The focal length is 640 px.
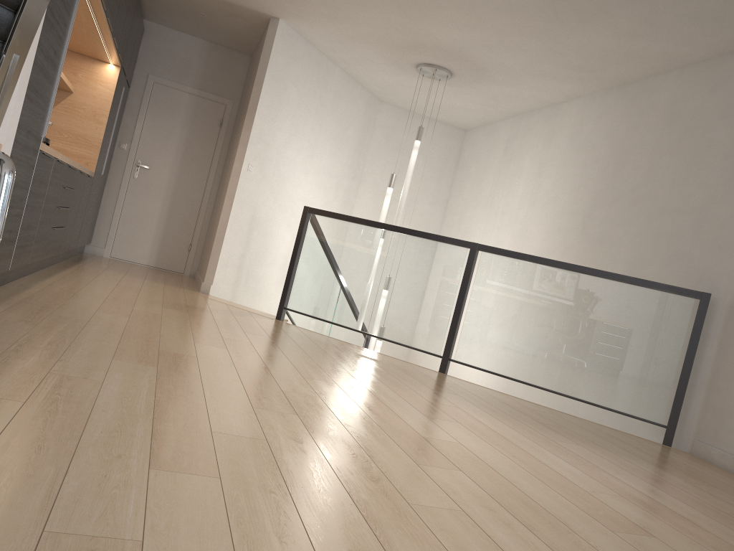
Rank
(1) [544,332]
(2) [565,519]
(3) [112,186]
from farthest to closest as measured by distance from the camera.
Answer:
(3) [112,186], (1) [544,332], (2) [565,519]

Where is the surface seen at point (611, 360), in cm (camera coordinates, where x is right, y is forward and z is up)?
(163, 425, -57)

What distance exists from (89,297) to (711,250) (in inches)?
160

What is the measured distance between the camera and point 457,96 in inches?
276

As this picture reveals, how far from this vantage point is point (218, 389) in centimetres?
256

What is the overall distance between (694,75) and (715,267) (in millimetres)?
1555

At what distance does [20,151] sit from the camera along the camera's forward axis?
3119mm

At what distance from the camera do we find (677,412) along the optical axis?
4.02 meters

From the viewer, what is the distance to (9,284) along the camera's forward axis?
377 centimetres

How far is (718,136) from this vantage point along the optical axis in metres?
4.36

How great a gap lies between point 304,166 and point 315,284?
2.03m

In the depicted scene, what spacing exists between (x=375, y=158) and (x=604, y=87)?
3.15m

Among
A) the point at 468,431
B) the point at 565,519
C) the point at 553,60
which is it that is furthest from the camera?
the point at 553,60

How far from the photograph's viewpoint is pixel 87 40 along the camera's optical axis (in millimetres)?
5297

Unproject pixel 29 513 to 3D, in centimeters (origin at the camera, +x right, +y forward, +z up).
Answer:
(-65, 123, -46)

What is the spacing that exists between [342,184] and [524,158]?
217 centimetres

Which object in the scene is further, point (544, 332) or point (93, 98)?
point (93, 98)

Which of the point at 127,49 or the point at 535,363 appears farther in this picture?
the point at 127,49

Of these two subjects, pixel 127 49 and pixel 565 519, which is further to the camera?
pixel 127 49

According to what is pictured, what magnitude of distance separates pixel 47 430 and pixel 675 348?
372cm

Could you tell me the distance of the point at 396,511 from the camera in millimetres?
1726

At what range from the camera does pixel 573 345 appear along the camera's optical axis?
4.37 m

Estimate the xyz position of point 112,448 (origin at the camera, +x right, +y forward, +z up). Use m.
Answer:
(-0.66, 1.66, -0.45)
